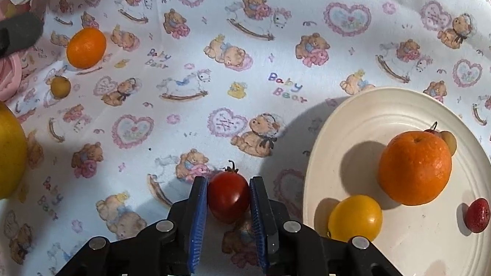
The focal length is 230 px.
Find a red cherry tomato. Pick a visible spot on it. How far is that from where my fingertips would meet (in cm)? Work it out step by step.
Where the fingertips would meet: at (231, 187), depth ≈ 12.9 cm
Red cherry tomato: at (228, 192), depth ≈ 11.2 cm
Forward = object depth - fingertip depth = 11.2 - 12.9 = -1.7 cm
Right of the fingertips ≈ -0.2 cm
Down from the fingertips ≈ -0.2 cm
Distance = √(forward² + right² + down²) = √((-1.7)² + (-0.2)² + (-0.2)²) = 1.7 cm
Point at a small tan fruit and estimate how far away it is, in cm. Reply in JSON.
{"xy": [60, 86], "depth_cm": 18.4}
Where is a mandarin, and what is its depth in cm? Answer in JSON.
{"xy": [414, 163], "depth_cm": 8.8}
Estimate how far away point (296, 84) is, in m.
0.185
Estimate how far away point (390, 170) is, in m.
0.103
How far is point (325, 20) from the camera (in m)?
0.148
